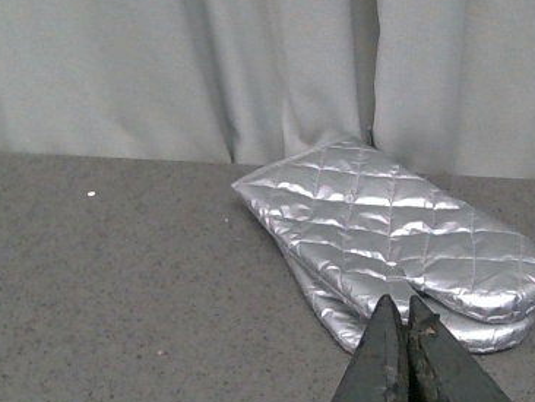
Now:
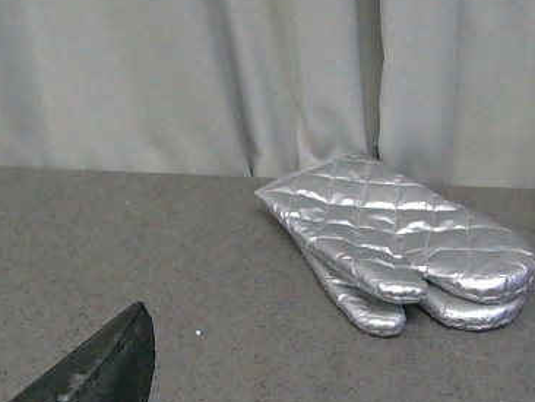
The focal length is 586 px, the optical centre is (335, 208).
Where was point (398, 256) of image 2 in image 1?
[392, 264]
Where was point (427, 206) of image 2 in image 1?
[426, 204]
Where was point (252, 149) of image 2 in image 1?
[232, 133]
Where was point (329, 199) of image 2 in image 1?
[316, 194]
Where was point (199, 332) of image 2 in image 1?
[161, 352]
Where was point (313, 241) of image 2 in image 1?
[295, 246]
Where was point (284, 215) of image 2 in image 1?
[263, 213]
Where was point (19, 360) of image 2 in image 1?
out of view
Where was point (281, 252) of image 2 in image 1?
[260, 253]
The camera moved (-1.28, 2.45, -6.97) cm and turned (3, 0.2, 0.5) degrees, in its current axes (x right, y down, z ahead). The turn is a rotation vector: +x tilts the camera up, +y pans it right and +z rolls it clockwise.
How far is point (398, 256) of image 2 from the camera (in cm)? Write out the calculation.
Same point in image 1: (392, 264)
Lens distortion: small
With the camera's turn undone = (392, 264) rotated by (-3, -0.2, -0.5) degrees = (391, 295)
Disparity in y = 295 − 256 = 39 px
Pixels from centre = 295 − 208 = 87 px
Depth = (focal length × move down − pixels from centre × move ahead) / disparity = (586 × 2.45 − 87 × (-6.97)) / 39 = (1435.7 − (-606.39)) / 39 = 2042.09 / 39 = 52.4 cm
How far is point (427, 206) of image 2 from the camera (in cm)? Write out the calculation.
Same point in image 1: (426, 204)
Lens distortion: small
With the camera's turn undone = (426, 204) rotated by (-3, -0.2, -0.5) degrees = (424, 234)
Disparity in y = 234 − 206 = 28 px
Pixels from centre = 234 − 208 = 26 px
Depth = (focal length × move down − pixels from centre × move ahead) / disparity = (586 × 2.45 − 26 × (-6.97)) / 28 = (1435.7 − (-181.22)) / 28 = 1616.92 / 28 = 57.7 cm
